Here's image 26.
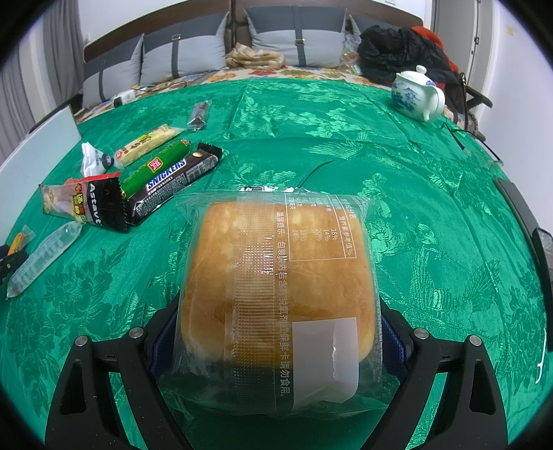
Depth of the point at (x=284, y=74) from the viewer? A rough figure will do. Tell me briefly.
Roughly 32 in from the viewpoint.

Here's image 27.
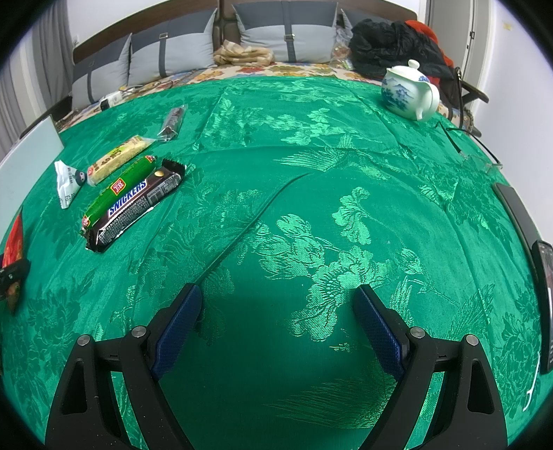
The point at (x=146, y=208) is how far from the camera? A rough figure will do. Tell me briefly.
6 in or so.

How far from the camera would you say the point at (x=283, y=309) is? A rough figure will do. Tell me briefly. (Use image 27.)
Estimated at 4 in.

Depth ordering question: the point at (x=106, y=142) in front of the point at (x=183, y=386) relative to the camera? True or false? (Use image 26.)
False.

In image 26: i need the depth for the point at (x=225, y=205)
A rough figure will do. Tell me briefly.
Somewhere near 4 in.

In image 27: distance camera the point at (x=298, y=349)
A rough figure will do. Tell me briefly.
It's roughly 4 in from the lens.

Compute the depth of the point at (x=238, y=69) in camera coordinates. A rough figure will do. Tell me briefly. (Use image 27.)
That's 32 in.

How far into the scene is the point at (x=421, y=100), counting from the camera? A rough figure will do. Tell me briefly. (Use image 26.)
Roughly 11 in.

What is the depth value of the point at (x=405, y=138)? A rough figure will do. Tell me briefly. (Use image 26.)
The point at (x=405, y=138) sits about 10 in away.

